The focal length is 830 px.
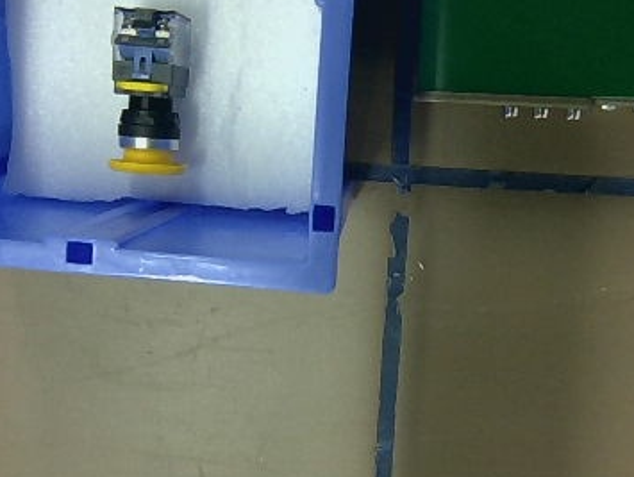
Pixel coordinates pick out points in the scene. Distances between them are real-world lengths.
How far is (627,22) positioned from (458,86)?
0.262 ft

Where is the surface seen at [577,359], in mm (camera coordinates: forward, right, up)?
(460, 146, -68)

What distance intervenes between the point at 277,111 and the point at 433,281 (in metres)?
0.129

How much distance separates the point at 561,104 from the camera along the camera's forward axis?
0.372 m

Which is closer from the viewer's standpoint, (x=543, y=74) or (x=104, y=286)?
(x=543, y=74)

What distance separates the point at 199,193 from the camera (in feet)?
1.415

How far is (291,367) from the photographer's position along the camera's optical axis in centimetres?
47.4

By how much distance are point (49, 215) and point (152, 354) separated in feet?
0.387

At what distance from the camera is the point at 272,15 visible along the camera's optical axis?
16.33 inches

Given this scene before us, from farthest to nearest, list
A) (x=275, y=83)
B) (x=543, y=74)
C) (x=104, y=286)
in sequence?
1. (x=104, y=286)
2. (x=275, y=83)
3. (x=543, y=74)

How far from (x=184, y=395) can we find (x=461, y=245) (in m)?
0.180

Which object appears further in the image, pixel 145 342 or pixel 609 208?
pixel 145 342

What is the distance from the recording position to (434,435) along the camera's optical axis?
0.473 meters

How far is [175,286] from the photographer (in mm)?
472

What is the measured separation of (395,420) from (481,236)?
116 millimetres

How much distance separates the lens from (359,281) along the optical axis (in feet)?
1.521

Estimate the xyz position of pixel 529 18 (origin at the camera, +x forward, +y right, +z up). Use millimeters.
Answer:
(366, 95, 98)

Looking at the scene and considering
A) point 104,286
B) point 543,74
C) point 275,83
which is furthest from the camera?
point 104,286

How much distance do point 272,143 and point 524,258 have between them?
0.153 metres

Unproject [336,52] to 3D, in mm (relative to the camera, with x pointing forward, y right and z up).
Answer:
(311, 7, 70)

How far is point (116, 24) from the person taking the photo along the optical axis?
1.272ft

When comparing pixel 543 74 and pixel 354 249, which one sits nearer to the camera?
pixel 543 74

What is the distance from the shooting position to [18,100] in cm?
43.1
